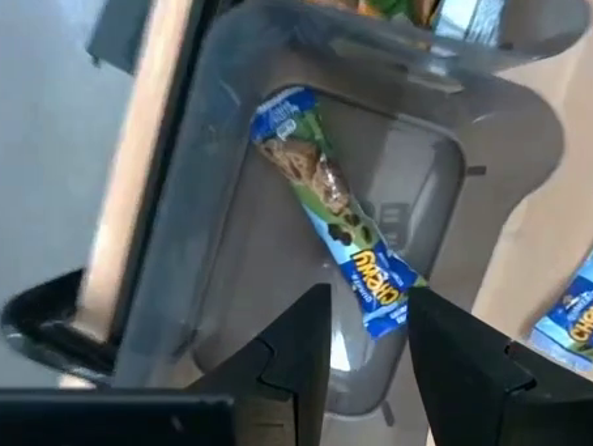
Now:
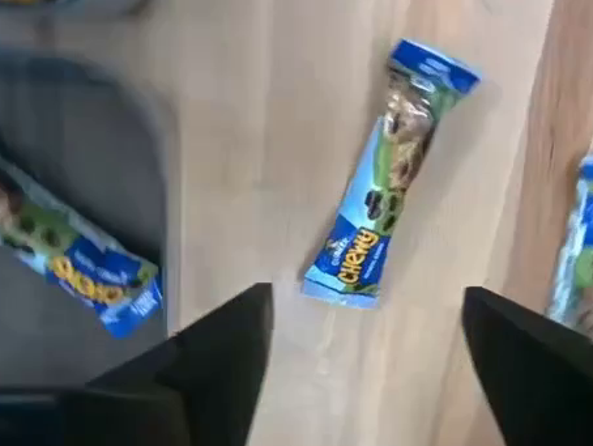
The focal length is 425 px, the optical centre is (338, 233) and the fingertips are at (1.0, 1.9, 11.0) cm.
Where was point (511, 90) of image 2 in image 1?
out of view
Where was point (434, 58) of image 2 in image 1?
out of view
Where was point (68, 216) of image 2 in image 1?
[372, 223]
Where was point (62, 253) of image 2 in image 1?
[370, 248]
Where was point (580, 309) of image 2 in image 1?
out of view
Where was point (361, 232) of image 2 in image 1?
out of view
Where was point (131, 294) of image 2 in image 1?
[399, 301]
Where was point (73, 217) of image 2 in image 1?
[375, 226]
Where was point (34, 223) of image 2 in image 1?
[359, 220]
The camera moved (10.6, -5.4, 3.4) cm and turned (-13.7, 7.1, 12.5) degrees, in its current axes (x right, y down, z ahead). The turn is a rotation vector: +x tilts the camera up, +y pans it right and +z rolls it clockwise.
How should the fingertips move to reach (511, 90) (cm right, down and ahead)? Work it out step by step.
In image 1: out of view, so can't triangulate
Depth ≈ 22.8 cm
Right of the camera = (x − centre x) × depth / focal length = (511 − 338) × 22.8 / 425 = 9.3 cm
Down from the camera = (y − centre y) × depth / focal length = (90 − 233) × 22.8 / 425 = -7.7 cm
Offset = (right, down, depth) − fingertips = (9.3, -7.7, 22.8) − (1.0, 1.9, 11.0) = (8.3, -9.6, 11.8) cm
Would the fingertips close on that exact spot? no
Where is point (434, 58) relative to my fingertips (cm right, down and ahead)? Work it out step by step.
In image 1: out of view, so can't triangulate
Depth ≈ 20.1 cm
Right of the camera = (x − centre x) × depth / focal length = (434 − 338) × 20.1 / 425 = 4.5 cm
Down from the camera = (y − centre y) × depth / focal length = (58 − 233) × 20.1 / 425 = -8.3 cm
Offset = (right, down, depth) − fingertips = (4.5, -8.3, 20.1) − (1.0, 1.9, 11.0) = (3.5, -10.2, 9.1) cm
Would the fingertips close on that exact spot? no
